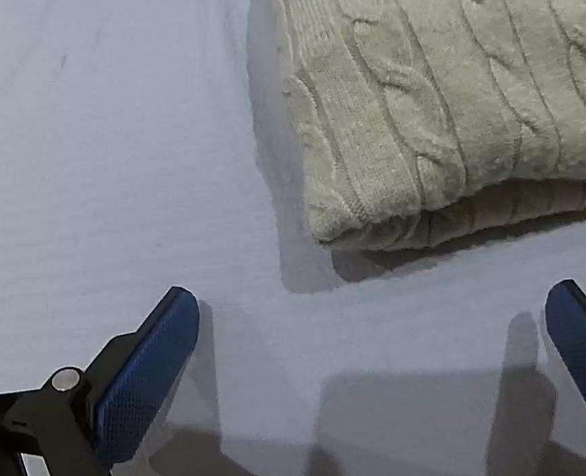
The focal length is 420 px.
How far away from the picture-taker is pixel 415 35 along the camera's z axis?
4.01 inches

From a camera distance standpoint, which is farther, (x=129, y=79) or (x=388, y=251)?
(x=129, y=79)

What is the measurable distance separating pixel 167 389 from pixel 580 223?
0.146 m

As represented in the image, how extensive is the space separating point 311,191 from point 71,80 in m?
0.145

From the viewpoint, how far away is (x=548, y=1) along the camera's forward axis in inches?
3.96

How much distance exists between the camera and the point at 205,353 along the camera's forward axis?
4.83 inches

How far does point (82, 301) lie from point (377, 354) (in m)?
0.097

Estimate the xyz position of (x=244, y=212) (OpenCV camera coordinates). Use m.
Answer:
(-0.016, -0.008, 0.140)

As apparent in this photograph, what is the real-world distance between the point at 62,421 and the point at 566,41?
6.44 inches

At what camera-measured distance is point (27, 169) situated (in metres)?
0.155

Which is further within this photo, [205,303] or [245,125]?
[245,125]

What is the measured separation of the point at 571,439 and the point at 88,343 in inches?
6.08

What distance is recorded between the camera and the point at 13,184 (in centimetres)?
15.2

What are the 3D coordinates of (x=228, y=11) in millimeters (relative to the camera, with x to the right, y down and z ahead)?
(-35, -108, 184)

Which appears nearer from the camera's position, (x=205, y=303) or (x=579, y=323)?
(x=579, y=323)

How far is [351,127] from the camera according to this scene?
4.08 inches

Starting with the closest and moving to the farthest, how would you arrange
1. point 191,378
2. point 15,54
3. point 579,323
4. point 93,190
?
1. point 579,323
2. point 191,378
3. point 93,190
4. point 15,54

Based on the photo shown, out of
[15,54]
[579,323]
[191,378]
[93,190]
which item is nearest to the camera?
[579,323]

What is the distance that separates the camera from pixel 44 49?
186 millimetres

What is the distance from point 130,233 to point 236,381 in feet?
0.201

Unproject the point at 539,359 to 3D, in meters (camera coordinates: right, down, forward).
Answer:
(0.074, 0.041, 0.112)

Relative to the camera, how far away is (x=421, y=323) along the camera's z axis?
0.122 meters

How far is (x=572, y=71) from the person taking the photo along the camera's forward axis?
102 mm
